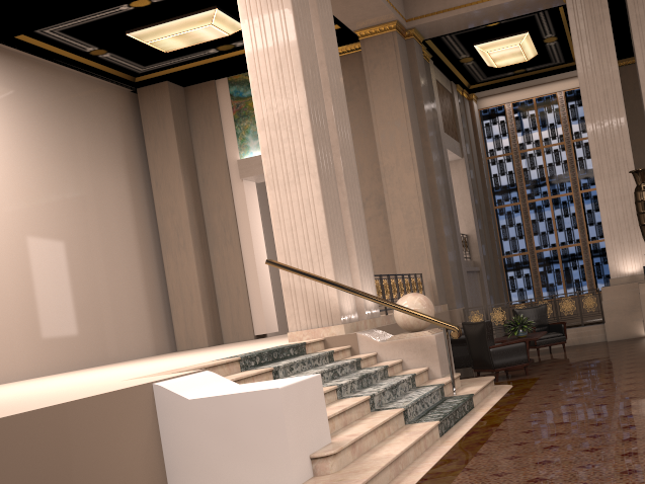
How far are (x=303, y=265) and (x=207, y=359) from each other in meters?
2.20

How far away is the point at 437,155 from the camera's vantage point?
1757cm

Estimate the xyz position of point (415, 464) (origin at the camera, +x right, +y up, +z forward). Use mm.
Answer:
(710, -1694, 6698)

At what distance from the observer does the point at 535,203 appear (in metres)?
23.6

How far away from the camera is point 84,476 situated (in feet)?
17.0

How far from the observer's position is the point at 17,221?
47.0 ft

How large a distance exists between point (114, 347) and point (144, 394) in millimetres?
10607

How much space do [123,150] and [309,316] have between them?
830 cm

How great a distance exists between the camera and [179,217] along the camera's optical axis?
18.0m

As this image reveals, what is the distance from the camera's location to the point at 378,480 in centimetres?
594

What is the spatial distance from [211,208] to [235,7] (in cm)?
471

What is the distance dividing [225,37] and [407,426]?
10604 millimetres

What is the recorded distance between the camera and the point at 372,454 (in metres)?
6.60

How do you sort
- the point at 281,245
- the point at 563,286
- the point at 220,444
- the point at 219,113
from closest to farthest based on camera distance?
the point at 220,444 → the point at 281,245 → the point at 219,113 → the point at 563,286

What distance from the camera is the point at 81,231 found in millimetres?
15923

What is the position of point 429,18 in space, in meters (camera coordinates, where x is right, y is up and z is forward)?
(2.01, 4.16, 16.93)

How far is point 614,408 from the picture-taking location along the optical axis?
311 inches

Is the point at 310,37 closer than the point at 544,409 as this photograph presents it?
No

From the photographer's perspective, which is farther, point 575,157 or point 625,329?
point 575,157

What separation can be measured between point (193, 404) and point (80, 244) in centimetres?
1046

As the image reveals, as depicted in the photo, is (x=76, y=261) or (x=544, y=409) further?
(x=76, y=261)

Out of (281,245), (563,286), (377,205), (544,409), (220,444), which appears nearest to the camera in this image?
(220,444)

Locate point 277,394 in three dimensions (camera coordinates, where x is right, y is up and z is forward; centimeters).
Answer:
(-29, -100, 579)
